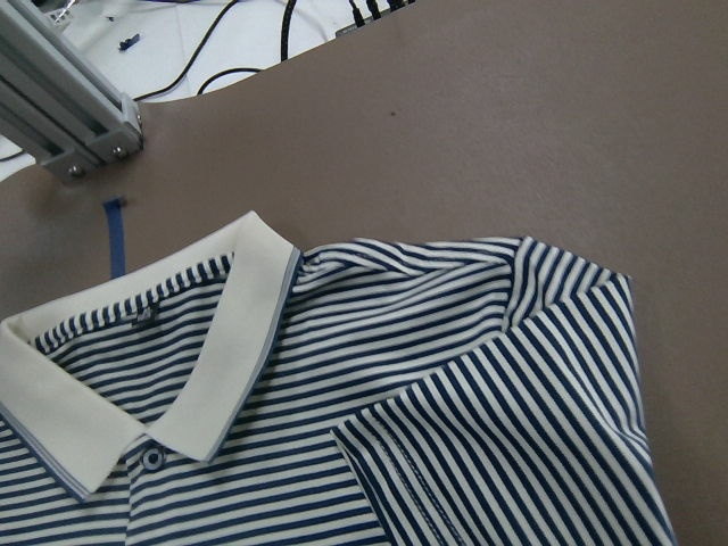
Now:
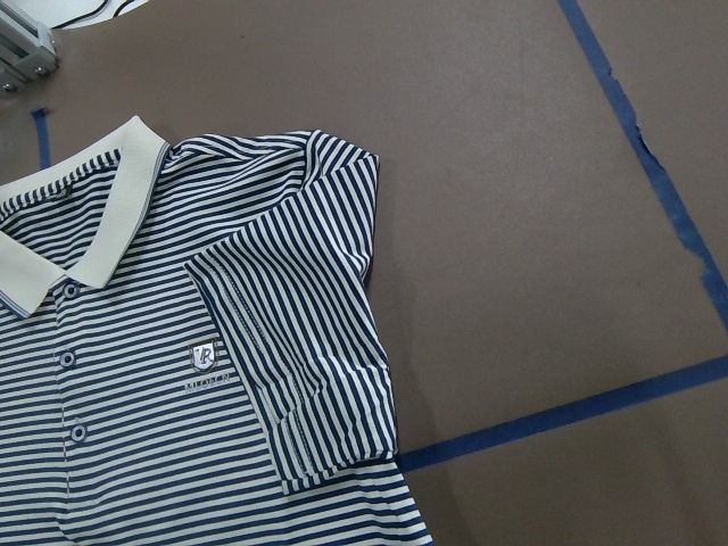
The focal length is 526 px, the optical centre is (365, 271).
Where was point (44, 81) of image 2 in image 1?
[123, 165]
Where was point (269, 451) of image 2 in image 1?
out of view
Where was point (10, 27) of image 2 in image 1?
[95, 96]
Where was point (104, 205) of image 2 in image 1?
[205, 331]
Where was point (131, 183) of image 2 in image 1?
[247, 303]
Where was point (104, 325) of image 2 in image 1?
[203, 517]
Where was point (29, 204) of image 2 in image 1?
[96, 326]
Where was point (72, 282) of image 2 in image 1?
[155, 446]
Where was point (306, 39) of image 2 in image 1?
[484, 119]
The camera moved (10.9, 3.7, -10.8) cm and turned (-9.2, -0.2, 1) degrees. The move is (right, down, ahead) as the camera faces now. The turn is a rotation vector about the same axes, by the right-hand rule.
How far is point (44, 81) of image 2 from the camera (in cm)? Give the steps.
Match in image 1: (123, 165)
Lens distortion: small
Without the rotation = (123, 165) rotated by (9.2, 0.2, -1) degrees = (111, 78)
Parallax in x = 111 − 44 = 67 px
Pixels from centre = 111 − 365 = -254 px
Depth = (focal length × move right − pixels from centre × move ahead) ÷ parallax = (526 × 10.9 − (-254) × (-10.8)) ÷ 67 = (5733.4 − 2743.2) ÷ 67 = 2990.2 ÷ 67 = 44.6 cm
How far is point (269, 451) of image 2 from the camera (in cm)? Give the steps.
Match in image 1: out of view, so can't triangulate
Estimated depth ≈ 30.3 cm
